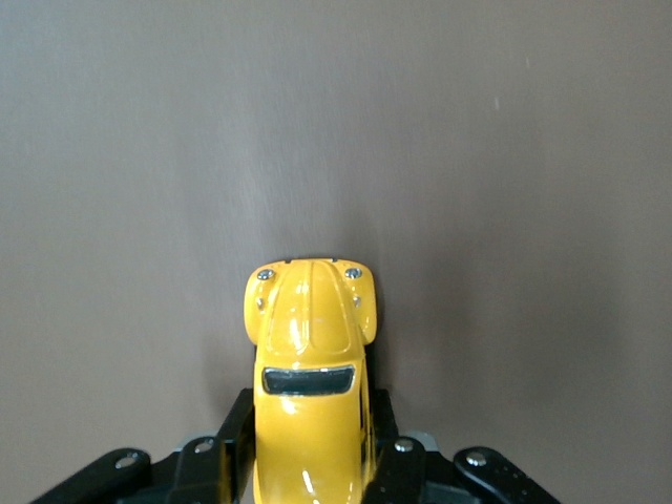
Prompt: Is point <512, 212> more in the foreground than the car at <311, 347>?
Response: no

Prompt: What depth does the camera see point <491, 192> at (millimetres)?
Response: 152 mm

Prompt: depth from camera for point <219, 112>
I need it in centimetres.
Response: 15.6 cm

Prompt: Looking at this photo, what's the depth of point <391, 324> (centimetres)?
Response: 15.7 cm

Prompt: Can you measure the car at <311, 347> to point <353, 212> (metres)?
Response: 0.054 m

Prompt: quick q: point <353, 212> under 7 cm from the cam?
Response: no

